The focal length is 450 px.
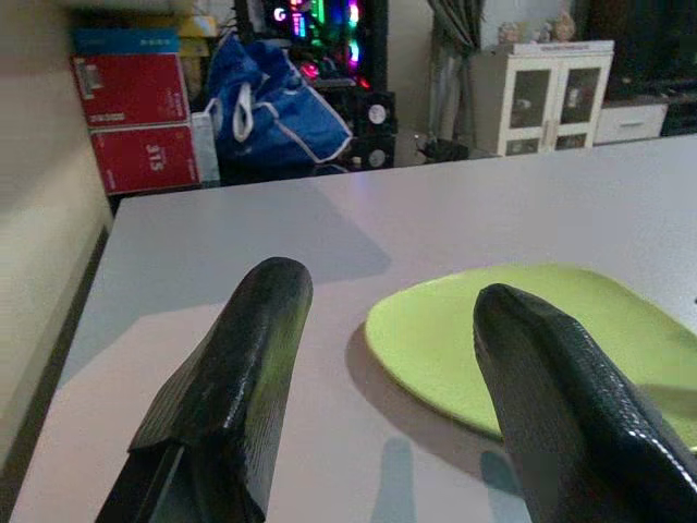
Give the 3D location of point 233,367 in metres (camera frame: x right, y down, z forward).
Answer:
(-0.017, 0.015, 0.065)

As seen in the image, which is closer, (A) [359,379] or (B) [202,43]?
(A) [359,379]

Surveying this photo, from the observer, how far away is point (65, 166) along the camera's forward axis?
53.8 centimetres

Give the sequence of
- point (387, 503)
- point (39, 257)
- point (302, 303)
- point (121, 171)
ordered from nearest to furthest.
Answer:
point (302, 303) < point (387, 503) < point (39, 257) < point (121, 171)

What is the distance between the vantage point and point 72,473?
237 millimetres

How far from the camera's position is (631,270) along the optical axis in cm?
42.2

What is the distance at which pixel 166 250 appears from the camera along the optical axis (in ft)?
1.664

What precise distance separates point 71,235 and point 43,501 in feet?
1.201

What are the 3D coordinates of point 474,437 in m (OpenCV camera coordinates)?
(0.068, 0.098, 0.248)

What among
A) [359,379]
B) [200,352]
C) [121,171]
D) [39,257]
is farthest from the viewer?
[121,171]

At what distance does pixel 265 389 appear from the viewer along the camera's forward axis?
0.224 feet

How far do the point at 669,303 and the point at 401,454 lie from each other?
11.00 inches

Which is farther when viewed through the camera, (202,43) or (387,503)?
(202,43)

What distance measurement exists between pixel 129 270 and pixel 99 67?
15.98 inches

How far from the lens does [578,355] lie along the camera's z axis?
0.226ft

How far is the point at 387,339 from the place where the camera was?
12.84 inches

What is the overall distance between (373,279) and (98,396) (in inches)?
9.46

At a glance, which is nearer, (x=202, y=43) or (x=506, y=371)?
(x=506, y=371)

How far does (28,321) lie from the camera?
36.0 centimetres

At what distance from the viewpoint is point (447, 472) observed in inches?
8.98

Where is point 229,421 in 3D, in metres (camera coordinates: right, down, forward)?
(-0.016, 0.021, 0.058)

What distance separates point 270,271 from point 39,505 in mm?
221

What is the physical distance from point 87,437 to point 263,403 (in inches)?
9.89
